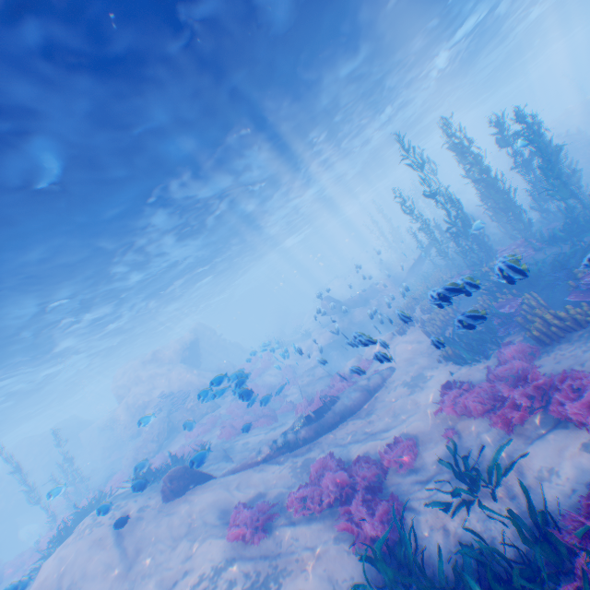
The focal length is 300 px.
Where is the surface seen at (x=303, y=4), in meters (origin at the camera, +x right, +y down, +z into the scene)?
(0.28, -9.20, 9.34)

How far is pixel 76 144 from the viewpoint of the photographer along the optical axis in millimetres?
8594

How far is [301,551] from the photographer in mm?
7168

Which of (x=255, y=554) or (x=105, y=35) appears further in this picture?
(x=255, y=554)

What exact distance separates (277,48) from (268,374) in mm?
21724

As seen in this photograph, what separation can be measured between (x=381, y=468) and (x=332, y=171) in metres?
25.9

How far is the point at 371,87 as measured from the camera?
57.6ft

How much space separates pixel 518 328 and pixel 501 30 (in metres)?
27.6

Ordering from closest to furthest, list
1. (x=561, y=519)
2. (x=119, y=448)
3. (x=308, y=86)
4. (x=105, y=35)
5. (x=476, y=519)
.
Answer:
(x=561, y=519) < (x=476, y=519) < (x=105, y=35) < (x=308, y=86) < (x=119, y=448)

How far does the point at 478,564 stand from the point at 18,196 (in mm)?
14276

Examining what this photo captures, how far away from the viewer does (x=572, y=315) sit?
299 inches

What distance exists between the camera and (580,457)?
511 cm

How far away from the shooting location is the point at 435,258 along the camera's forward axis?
2920 centimetres

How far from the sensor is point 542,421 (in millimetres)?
6164

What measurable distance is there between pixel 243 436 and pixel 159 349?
1904 cm

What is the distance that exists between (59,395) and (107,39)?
4637 centimetres

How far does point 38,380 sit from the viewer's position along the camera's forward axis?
27.1m

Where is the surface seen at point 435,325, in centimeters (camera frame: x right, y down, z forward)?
(653, 143, 1370)

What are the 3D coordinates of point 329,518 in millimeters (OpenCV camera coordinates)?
(903, 5838, 7703)

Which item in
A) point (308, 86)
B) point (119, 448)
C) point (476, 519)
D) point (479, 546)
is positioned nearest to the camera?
point (479, 546)

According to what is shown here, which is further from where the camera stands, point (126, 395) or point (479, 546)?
point (126, 395)

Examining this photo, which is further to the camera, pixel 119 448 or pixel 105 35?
pixel 119 448

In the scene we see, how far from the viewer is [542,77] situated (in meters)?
75.1
